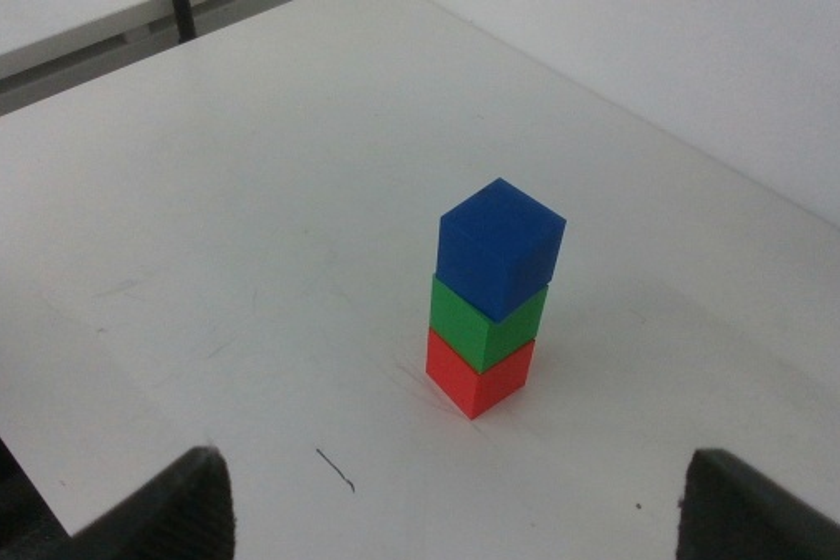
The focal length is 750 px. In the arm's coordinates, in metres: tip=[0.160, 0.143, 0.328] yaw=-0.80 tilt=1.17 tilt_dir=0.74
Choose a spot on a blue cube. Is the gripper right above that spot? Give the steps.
Blue cube: pixel (502, 231)
Spot straight below the gripper: below the image
Error right in the image ~ 0.048 m
Error up in the image ~ 0.262 m
Image right, in the arm's axes = (cos(yaw), sin(yaw)) = (cos(-0.80), sin(-0.80)) = (0.697, -0.717)
Image up, in the arm's axes = (-sin(yaw), cos(yaw)) = (0.717, 0.697)
Move = error right * image right + error up * image up = 0.048 * (0.697, -0.717) + 0.262 * (0.717, 0.697) = (0.221, 0.148) m
Goal = tip + move = (0.160, 0.143) + (0.221, 0.148) = (0.381, 0.291) m
Distance to move = sqrt(0.221**2 + 0.148**2) = 0.266 m
Lined up (within 0.02 m)? 0.266 >= 0.02, so no
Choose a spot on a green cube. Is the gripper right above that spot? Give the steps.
Green cube: pixel (482, 340)
Spot straight below the gripper: below the image
Error right in the image ~ 0.044 m
Error up in the image ~ 0.245 m
Image right, in the arm's axes = (cos(yaw), sin(yaw)) = (cos(-0.80), sin(-0.80)) = (0.697, -0.717)
Image up, in the arm's axes = (-sin(yaw), cos(yaw)) = (0.717, 0.697)
Move = error right * image right + error up * image up = 0.044 * (0.697, -0.717) + 0.245 * (0.717, 0.697) = (0.206, 0.139) m
Goal = tip + move = (0.160, 0.143) + (0.206, 0.139) = (0.366, 0.282) m
Distance to move = sqrt(0.206**2 + 0.139**2) = 0.249 m
Lined up (within 0.02 m)? 0.249 >= 0.02, so no
